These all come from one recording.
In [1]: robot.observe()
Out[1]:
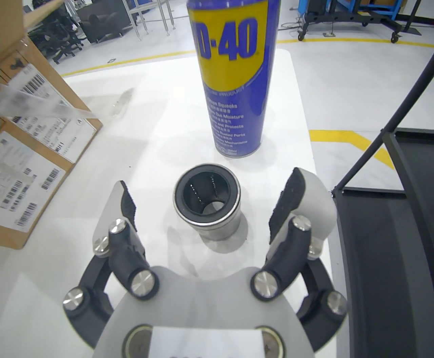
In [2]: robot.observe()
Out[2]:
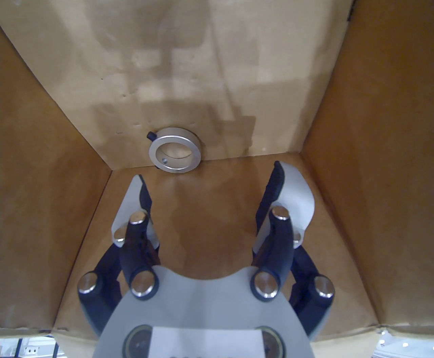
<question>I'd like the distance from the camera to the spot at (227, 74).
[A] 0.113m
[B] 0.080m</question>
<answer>A</answer>
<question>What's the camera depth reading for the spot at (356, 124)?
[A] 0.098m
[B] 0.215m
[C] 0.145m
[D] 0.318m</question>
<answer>A</answer>
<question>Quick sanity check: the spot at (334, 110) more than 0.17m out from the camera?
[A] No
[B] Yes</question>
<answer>A</answer>
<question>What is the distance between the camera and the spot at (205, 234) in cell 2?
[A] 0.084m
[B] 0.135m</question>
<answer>B</answer>
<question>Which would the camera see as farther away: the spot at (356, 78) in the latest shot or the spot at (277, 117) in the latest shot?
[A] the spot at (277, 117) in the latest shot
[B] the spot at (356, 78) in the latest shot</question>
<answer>A</answer>
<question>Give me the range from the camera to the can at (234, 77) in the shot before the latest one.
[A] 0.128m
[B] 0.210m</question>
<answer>A</answer>
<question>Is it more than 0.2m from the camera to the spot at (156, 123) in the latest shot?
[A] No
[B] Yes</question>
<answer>A</answer>
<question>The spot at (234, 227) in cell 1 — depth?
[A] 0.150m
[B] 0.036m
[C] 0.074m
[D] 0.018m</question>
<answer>A</answer>
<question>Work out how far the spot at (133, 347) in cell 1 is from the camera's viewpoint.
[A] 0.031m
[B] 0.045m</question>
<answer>B</answer>
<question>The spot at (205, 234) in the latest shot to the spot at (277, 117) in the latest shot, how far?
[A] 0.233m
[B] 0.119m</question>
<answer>B</answer>
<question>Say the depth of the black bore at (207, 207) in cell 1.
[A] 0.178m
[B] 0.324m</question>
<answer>A</answer>
